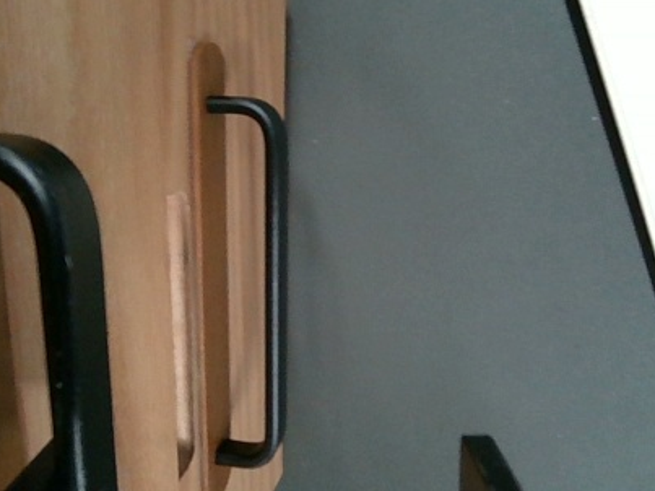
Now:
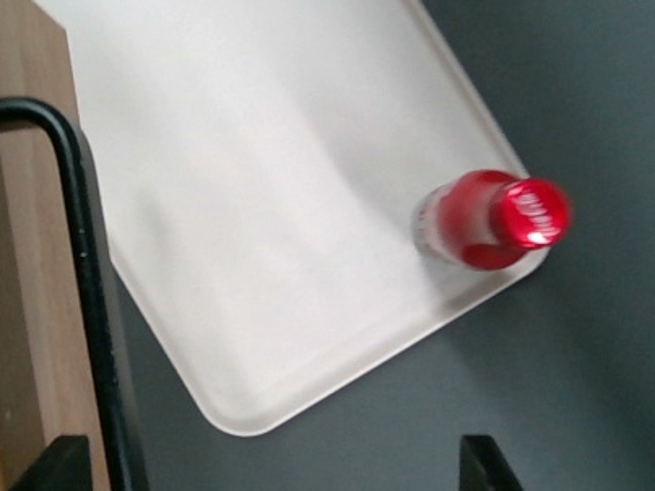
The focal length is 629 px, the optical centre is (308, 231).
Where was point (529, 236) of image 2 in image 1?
out of view
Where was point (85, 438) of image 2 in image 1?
on the gripper
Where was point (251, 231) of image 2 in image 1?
out of view
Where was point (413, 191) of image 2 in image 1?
out of view
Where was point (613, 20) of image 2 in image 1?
out of view
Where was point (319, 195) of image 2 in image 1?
out of view
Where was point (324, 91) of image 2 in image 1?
out of view
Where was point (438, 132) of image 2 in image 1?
out of view
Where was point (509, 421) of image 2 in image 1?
out of view
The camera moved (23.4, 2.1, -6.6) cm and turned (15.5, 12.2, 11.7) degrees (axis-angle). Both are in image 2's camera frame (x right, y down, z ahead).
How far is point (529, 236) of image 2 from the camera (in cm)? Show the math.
In image 1: out of view, so can't triangulate
Depth by eye ≈ 24.4 cm
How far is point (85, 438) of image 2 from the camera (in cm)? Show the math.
In image 1: it moves with the camera, so can't triangulate
Depth by eye ≈ 13.7 cm
